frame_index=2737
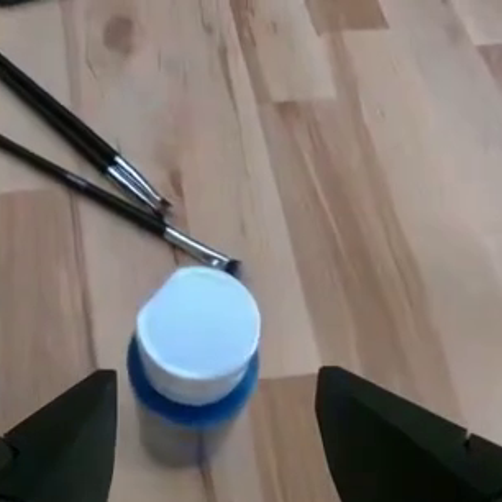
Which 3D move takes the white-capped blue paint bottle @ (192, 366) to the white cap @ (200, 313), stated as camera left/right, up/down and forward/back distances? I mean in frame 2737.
Right: 0.2 cm, up: 1.0 cm, forward: 0.5 cm.

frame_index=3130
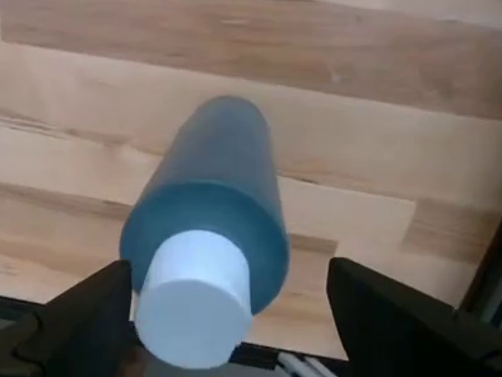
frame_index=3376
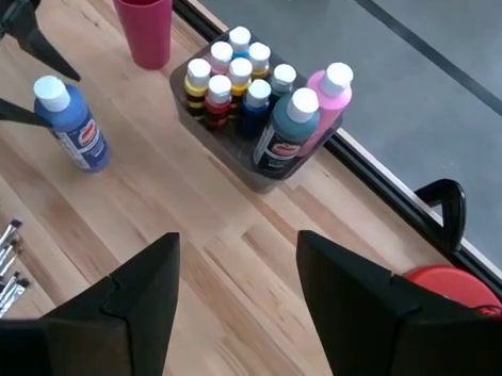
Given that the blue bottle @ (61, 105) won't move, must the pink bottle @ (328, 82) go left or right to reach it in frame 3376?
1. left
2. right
1.

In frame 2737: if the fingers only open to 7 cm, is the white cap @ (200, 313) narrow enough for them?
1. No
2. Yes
2.

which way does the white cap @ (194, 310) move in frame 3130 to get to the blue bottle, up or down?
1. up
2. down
1.

